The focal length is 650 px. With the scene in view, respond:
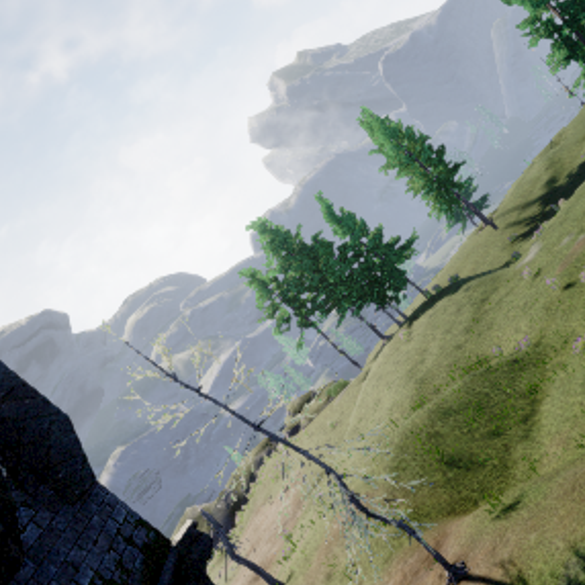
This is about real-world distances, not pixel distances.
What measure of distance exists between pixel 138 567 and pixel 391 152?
41.3 m

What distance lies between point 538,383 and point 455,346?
32.7 feet

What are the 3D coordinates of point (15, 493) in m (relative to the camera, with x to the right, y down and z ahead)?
(-2.41, 1.71, 7.06)

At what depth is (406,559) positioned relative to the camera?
17.9 m

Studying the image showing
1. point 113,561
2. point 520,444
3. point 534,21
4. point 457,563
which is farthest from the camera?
point 534,21

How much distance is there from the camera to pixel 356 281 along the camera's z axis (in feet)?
149

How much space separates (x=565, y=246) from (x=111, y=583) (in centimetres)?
2620

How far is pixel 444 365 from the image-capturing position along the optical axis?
30954mm

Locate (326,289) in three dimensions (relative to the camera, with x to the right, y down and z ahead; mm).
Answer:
(3002, -612, 52155)

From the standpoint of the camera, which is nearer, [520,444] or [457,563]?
[457,563]

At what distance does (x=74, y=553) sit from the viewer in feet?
22.9

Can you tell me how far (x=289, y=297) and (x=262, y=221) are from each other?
6.39m

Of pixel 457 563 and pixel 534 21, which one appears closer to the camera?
pixel 457 563

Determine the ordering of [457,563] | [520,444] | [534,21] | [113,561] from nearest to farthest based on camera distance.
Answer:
[113,561] → [457,563] → [520,444] → [534,21]

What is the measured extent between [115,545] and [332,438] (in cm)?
3875

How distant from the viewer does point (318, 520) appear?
1258 inches

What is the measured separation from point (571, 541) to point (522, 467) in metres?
6.06

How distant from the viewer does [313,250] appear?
4878 cm

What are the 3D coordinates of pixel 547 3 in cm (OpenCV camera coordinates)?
(1283, -1458, 2940)

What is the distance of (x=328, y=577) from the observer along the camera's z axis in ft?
70.4

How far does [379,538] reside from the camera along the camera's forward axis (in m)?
20.0

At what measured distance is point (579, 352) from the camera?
19.6 metres
